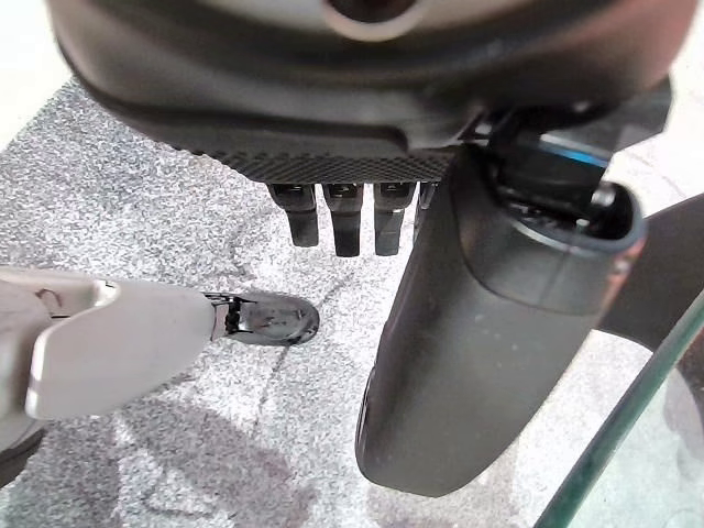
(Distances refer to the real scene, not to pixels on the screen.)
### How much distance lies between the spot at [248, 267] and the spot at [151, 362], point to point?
27.8 cm

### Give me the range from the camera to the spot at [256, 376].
44.1 cm

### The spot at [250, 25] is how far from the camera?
4.0 cm

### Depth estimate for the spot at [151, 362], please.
19.1 cm

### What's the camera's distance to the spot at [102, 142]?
43.9 cm

